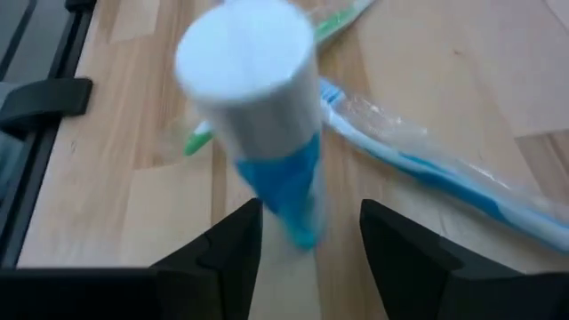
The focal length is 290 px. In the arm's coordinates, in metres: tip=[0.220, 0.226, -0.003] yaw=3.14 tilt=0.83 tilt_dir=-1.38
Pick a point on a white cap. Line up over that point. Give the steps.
White cap: pixel (259, 141)
Going straight down, the gripper lands at: (313, 210)
Offset right in the image: about -0.002 m
Offset up in the image: about -0.006 m, after correcting for the viewing angle (in raw pixels, the point is above the landing spot)
Image right, in the arm's axes = (cos(yaw), sin(yaw)) = (cos(3.14), sin(3.14)) = (-1.000, 0.002)
Image up, in the arm's axes = (-sin(yaw), cos(yaw)) = (-0.002, -1.000)
Move = offset right * image right + offset up * image up = -0.002 * (-1.000, 0.002) + (-0.006) * (-0.002, -1.000) = (0.002, 0.006) m
Target = tip + move = (0.220, 0.226) + (0.002, 0.006) = (0.222, 0.232) m
Distance to move = sqrt(0.002^2 + 0.006^2) = 0.006 m
Lined up to begin with (within 0.02 m)? 0.006 < 0.02, so yes
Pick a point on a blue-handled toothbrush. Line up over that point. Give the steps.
Blue-handled toothbrush: pixel (444, 181)
Going straight down, the gripper lands at: (313, 210)
Offset right in the image: about 0.050 m
Offset up in the image: about 0.009 m
Image right, in the arm's axes = (cos(yaw), sin(yaw)) = (cos(3.14), sin(3.14)) = (-1.000, 0.002)
Image up, in the arm's axes = (-sin(yaw), cos(yaw)) = (-0.002, -1.000)
Move = offset right * image right + offset up * image up = 0.050 * (-1.000, 0.002) + 0.009 * (-0.002, -1.000) = (-0.050, -0.009) m
Target = tip + move = (0.220, 0.226) + (-0.050, -0.009) = (0.170, 0.217) m
Distance to move = sqrt((-0.050)^2 + (-0.009)^2) = 0.051 m
Lined up to begin with (within 0.02 m)? 0.051 >= 0.02, so no
